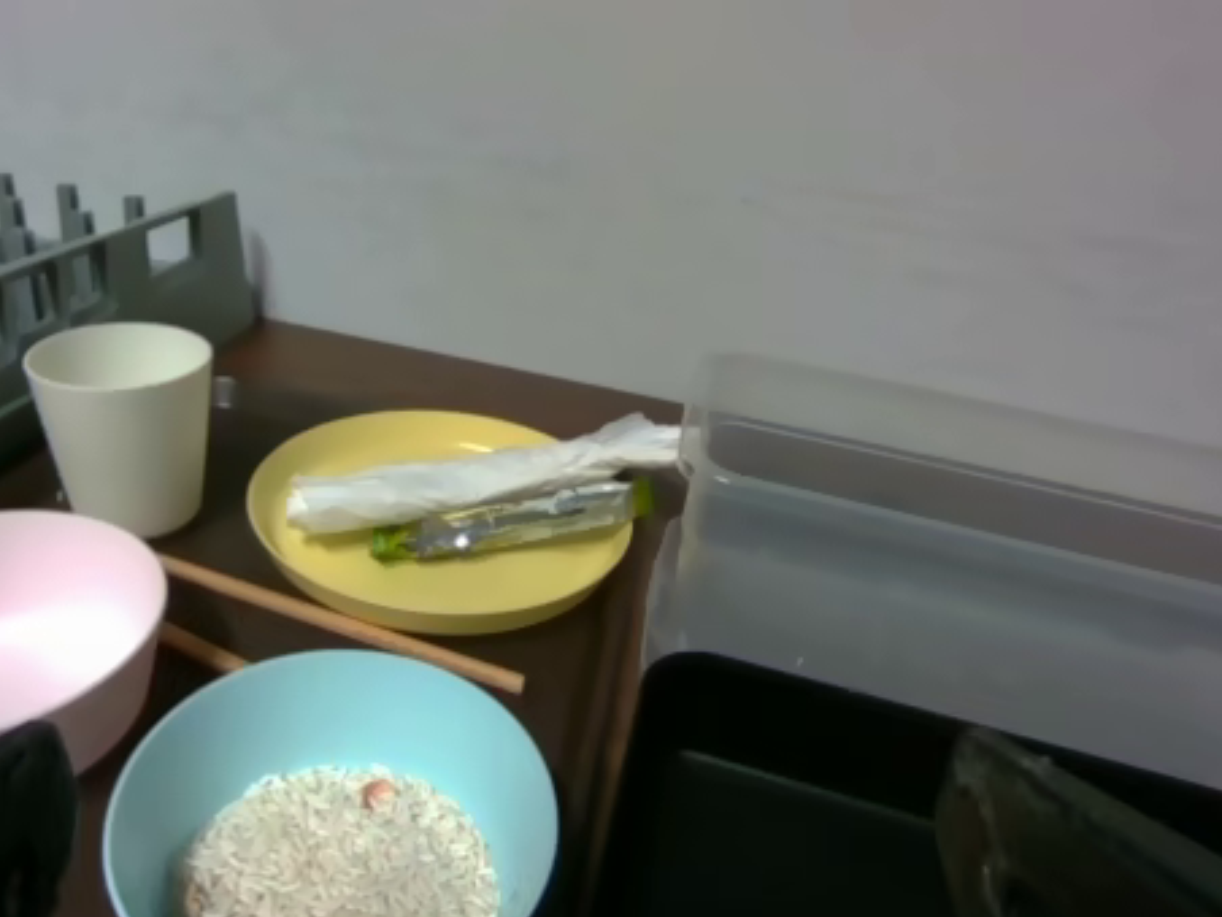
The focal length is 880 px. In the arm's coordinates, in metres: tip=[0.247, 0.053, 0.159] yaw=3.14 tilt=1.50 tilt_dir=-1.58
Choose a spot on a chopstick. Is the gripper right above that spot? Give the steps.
Chopstick: at (212, 580)
Where the gripper would land: below the picture
Gap right in the picture ≈ -0.117 m
Gap up in the picture ≈ 0.253 m
Picture right, in the arm's axes = (cos(yaw), sin(yaw)) = (cos(3.14), sin(3.14)) = (-1.000, 0.002)
Picture up, in the arm's axes = (-sin(yaw), cos(yaw)) = (-0.002, -1.000)
Move = gap right * picture right + gap up * picture up = -0.117 * (-1.000, 0.002) + 0.253 * (-0.002, -1.000) = (0.116, -0.253) m
New position = tip + move = (0.247, 0.053) + (0.116, -0.253) = (0.363, -0.200) m
Distance to move = sqrt(0.116^2 + (-0.253)^2) = 0.278 m
Lined up (within 0.02 m)? 0.278 >= 0.02, so no
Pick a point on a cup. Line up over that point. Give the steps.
Cup: at (114, 482)
Where the gripper would land: below the picture
Gap right in the picture ≈ -0.162 m
Gap up in the picture ≈ 0.272 m
Picture right, in the arm's axes = (cos(yaw), sin(yaw)) = (cos(3.14), sin(3.14)) = (-1.000, 0.002)
Picture up, in the arm's axes = (-sin(yaw), cos(yaw)) = (-0.002, -1.000)
Move = gap right * picture right + gap up * picture up = -0.162 * (-1.000, 0.002) + 0.272 * (-0.002, -1.000) = (0.161, -0.272) m
New position = tip + move = (0.247, 0.053) + (0.161, -0.272) = (0.408, -0.219) m
Distance to move = sqrt(0.161^2 + (-0.272)^2) = 0.316 m
Lined up to begin with (within 0.02 m)? 0.316 >= 0.02, so no
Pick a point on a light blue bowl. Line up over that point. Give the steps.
Light blue bowl: at (350, 707)
Where the gripper would land: below the picture
Gap right in the picture ≈ -0.041 m
Gap up in the picture ≈ 0.153 m
Picture right, in the arm's axes = (cos(yaw), sin(yaw)) = (cos(3.14), sin(3.14)) = (-1.000, 0.002)
Picture up, in the arm's axes = (-sin(yaw), cos(yaw)) = (-0.002, -1.000)
Move = gap right * picture right + gap up * picture up = -0.041 * (-1.000, 0.002) + 0.153 * (-0.002, -1.000) = (0.041, -0.153) m
New position = tip + move = (0.247, 0.053) + (0.041, -0.153) = (0.288, -0.100) m
Distance to move = sqrt(0.041^2 + (-0.153)^2) = 0.158 m
Lined up to begin with (within 0.02 m)? 0.158 >= 0.02, so no
